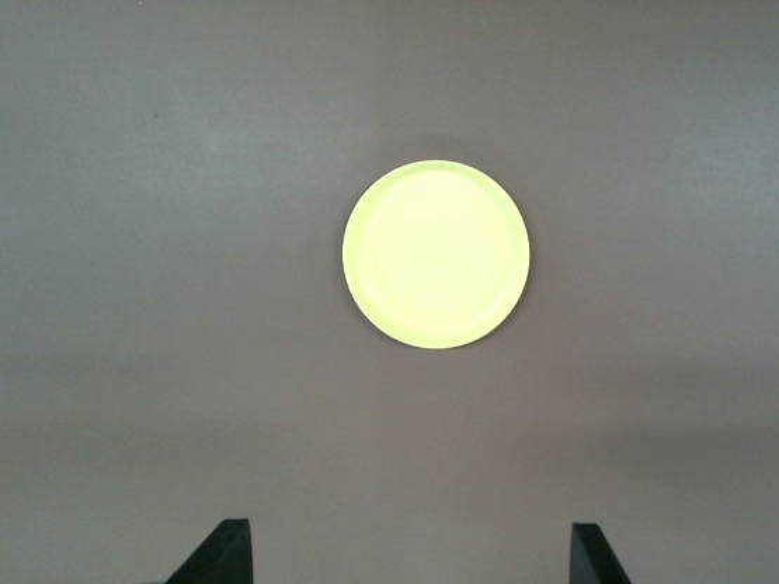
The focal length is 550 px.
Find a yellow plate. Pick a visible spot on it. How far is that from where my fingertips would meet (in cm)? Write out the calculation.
Where the fingertips would meet: at (416, 536), depth ≈ 16.4 cm
Yellow plate: at (435, 239), depth ≈ 54.4 cm
Forward = object depth - fingertip depth = 54.4 - 16.4 = 38.0 cm
Right of the fingertips ≈ -0.6 cm
Down from the fingertips ≈ -15.9 cm
Straight-line distance = √(forward² + right² + down²) = √(38.0² + (-0.6)² + (-15.9)²) = 41.2 cm
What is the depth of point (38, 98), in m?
0.533
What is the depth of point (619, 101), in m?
0.522
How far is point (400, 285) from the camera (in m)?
0.552
